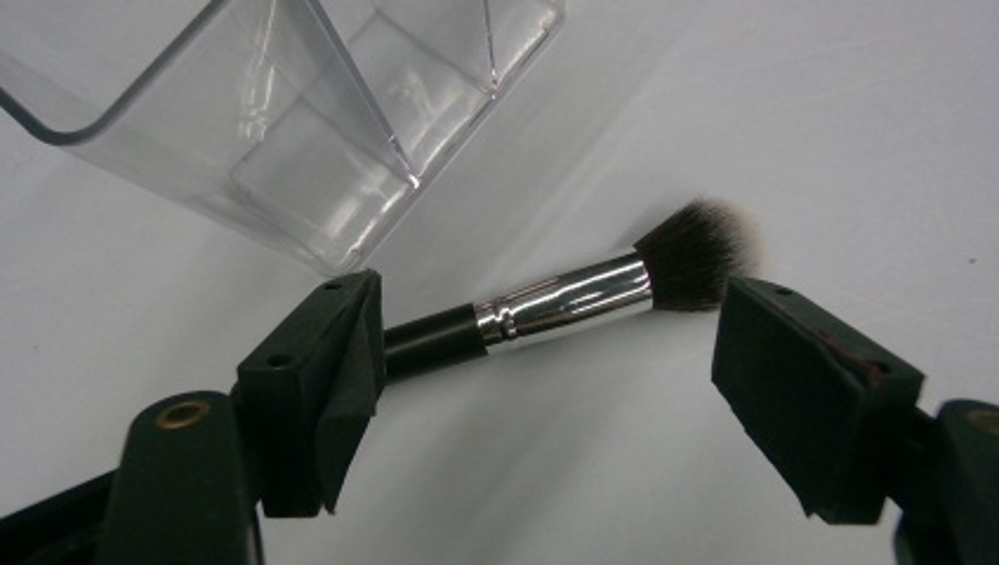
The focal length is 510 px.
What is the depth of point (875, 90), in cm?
17.3
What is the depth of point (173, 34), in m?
0.190
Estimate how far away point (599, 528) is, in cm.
15.0
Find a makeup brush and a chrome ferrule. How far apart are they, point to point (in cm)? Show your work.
Makeup brush: at (667, 276), depth ≈ 14.7 cm
Chrome ferrule: at (594, 295), depth ≈ 14.7 cm
Difference across the image ≈ 2.2 cm
Depth difference = 14.7 − 14.7 = 0.0 cm
Straight-line distance = √(difference across the image² + depth difference²) = √(2.2² + 0.0²) = 2.2 cm
